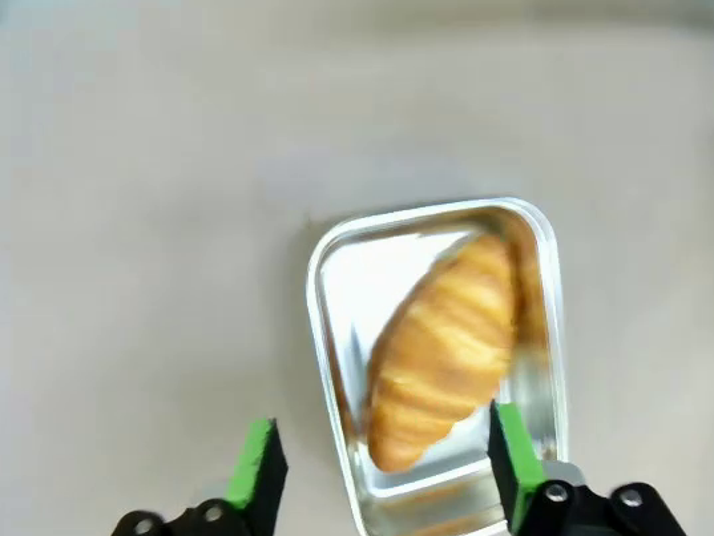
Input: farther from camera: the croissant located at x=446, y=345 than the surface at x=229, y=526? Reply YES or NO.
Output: YES
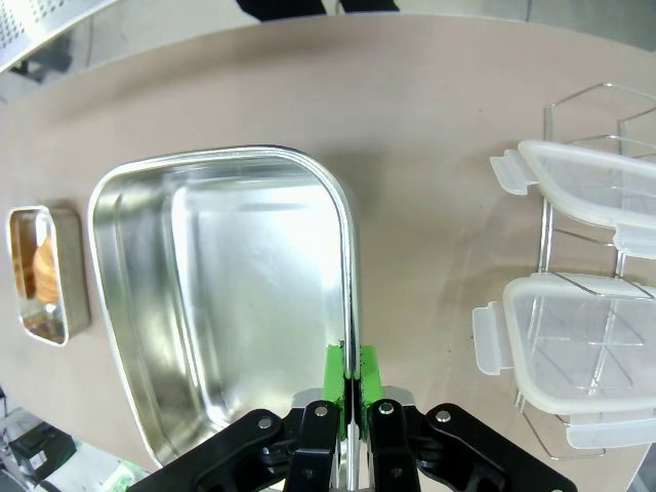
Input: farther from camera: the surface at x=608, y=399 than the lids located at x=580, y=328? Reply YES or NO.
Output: NO
